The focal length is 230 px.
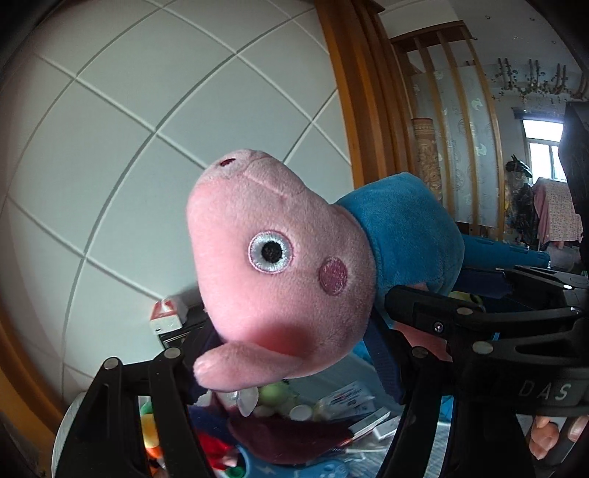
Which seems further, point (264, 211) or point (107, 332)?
point (107, 332)

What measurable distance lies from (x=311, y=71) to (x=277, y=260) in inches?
39.80

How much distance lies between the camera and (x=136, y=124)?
0.447 m

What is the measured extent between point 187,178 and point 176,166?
0.051 metres

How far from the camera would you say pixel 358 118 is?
0.803 m

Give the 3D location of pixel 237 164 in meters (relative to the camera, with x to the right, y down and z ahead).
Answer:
(-0.024, -0.035, 0.089)

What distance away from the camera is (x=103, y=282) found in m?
0.462

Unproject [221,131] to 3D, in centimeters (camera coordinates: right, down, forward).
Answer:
(-22.4, -36.2, 60.7)

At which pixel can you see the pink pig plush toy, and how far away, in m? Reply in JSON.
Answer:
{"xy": [280, 265], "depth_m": 0.086}

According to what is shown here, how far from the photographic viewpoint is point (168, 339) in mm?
494

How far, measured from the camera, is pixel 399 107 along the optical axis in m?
0.902

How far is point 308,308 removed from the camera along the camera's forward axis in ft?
0.286

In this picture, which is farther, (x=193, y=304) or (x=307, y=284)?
(x=193, y=304)

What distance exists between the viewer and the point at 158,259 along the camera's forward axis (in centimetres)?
56.2

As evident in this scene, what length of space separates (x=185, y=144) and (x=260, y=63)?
0.423m

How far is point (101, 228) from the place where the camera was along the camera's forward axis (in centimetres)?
44.4

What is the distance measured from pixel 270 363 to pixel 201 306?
2.062ft

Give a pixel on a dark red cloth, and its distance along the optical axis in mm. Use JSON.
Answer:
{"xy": [291, 438], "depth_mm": 285}

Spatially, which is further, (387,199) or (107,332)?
(107,332)
